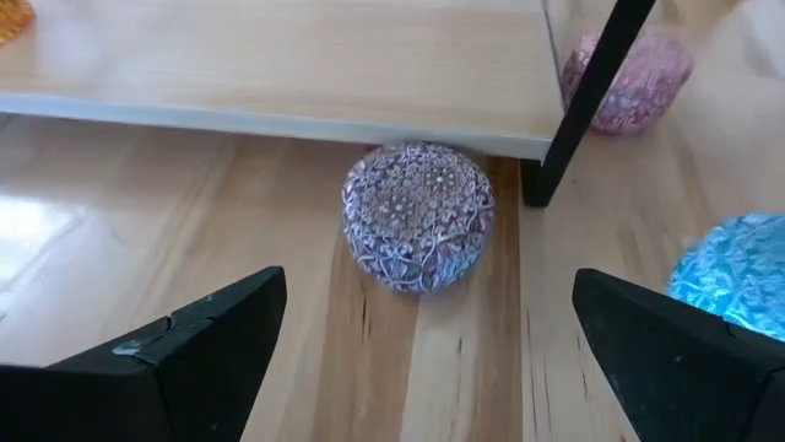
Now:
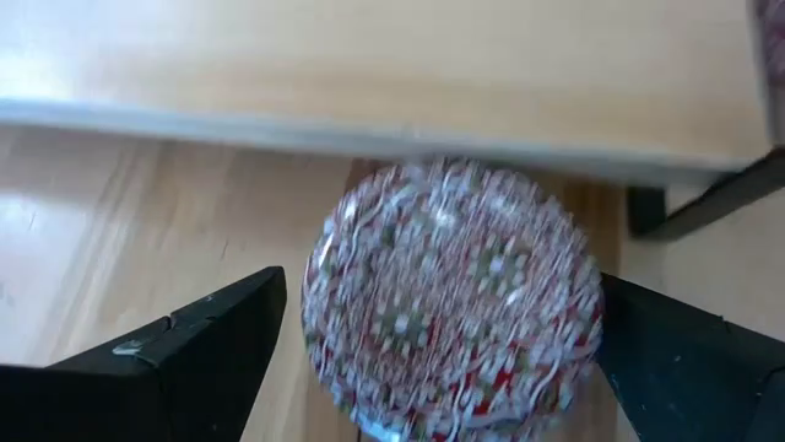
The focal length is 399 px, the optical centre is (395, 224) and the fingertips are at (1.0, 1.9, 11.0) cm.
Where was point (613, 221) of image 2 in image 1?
[515, 200]
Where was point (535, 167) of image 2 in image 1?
[454, 144]
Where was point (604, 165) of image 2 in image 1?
[488, 140]
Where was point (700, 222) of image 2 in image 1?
[553, 187]
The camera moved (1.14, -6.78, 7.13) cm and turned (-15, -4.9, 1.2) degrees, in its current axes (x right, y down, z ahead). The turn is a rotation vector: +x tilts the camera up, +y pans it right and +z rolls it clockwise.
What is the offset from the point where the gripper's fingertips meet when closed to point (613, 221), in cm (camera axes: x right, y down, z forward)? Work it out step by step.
Same point in image 1: (515, 200)
Lens distortion: small
Without the rotation = (515, 200) rotated by (15, 4.9, -1.2) degrees = (559, 85)
Shift in y = 85 - 221 = -136 px
Pixels from centre = 85 - 224 = -139 px
Depth = (focal length * move down - pixels from centre * move ahead) / shift = (399 * (-6.78) - (-139) * 7.13) / (-136) = (-2705.22 - (-991.07)) / (-136) = -1714.15 / (-136) = 12.6 cm
Right of the camera = (x - centre x) * depth / focal length = (613 - 395) * 12.6 / 399 = 6.9 cm
Down from the camera = (y - centre y) * depth / focal length = (221 - 224) * 12.6 / 399 = -0.1 cm
Offset = (right, down, depth) - fingertips = (6.9, -0.1, 12.6) - (1.0, 1.9, 11.0) = (5.9, -2.0, 1.6) cm
Between the fingers? no
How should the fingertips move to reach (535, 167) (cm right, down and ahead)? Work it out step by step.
Same point in image 1: (454, 144)
Lens distortion: small
Without the rotation = (454, 144) rotated by (15, 4.9, -1.2) degrees = (494, 22)
Shift in y = 22 - 167 = -145 px
Pixels from centre = 22 - 224 = -202 px
Depth = (focal length * move down - pixels from centre * move ahead) / shift = (399 * (-6.78) - (-202) * 7.13) / (-145) = (-2705.22 - (-1440.26)) / (-145) = -1264.96 / (-145) = 8.7 cm
Right of the camera = (x - centre x) * depth / focal length = (535 - 395) * 8.7 / 399 = 3.1 cm
Down from the camera = (y - centre y) * depth / focal length = (167 - 224) * 8.7 / 399 = -1.2 cm
Offset = (right, down, depth) - fingertips = (3.1, -1.2, 8.7) - (1.0, 1.9, 11.0) = (2.1, -3.1, -2.3) cm
Between the fingers? no
